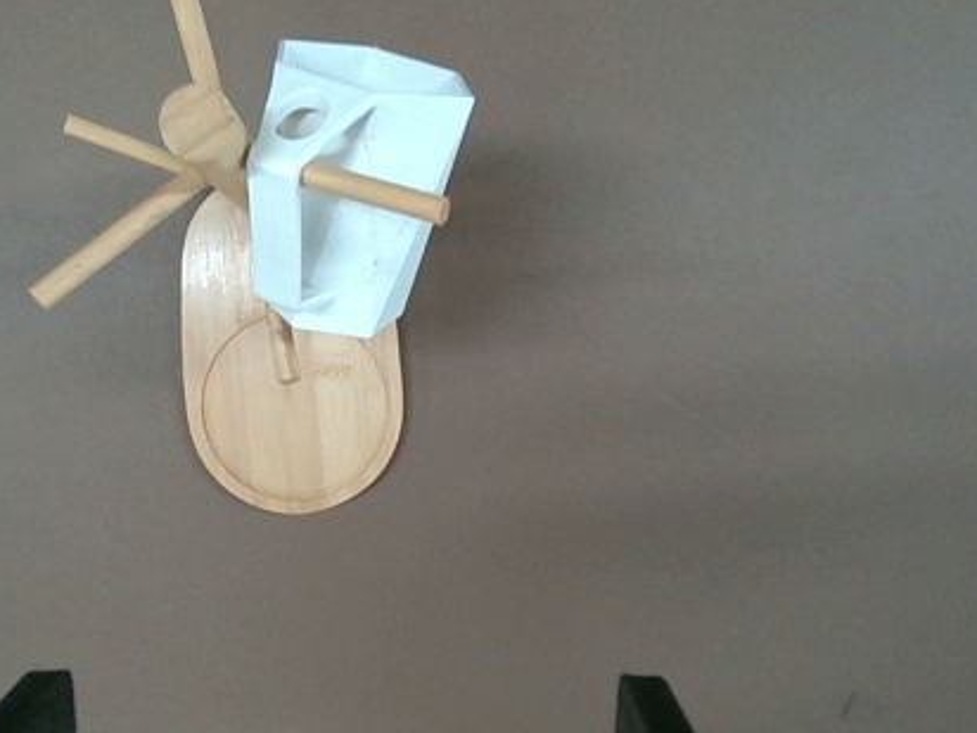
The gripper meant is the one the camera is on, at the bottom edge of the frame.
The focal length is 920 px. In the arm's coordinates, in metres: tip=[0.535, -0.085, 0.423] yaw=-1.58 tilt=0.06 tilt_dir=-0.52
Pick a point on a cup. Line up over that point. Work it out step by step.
Cup: at (364, 259)
Spot straight below the gripper: (369, 458)
Error right in the image ≈ 0.002 m
Error up in the image ≈ 0.103 m
Image right, in the arm's axes = (cos(yaw), sin(yaw)) = (cos(-1.58), sin(-1.58)) = (-0.009, -1.000)
Image up, in the arm's axes = (-sin(yaw), cos(yaw)) = (1.000, -0.009)
Move = error right × image right + error up × image up = 0.002 × (-0.009, -1.000) + 0.103 × (1.000, -0.009) = (0.103, -0.003) m
Goal = tip + move = (0.535, -0.085) + (0.103, -0.003) = (0.638, -0.088) m
Distance to move = √(0.103² + (-0.003)²) = 0.103 m
Lined up before the move (within 0.02 m)? 0.103 ≥ 0.02, so no
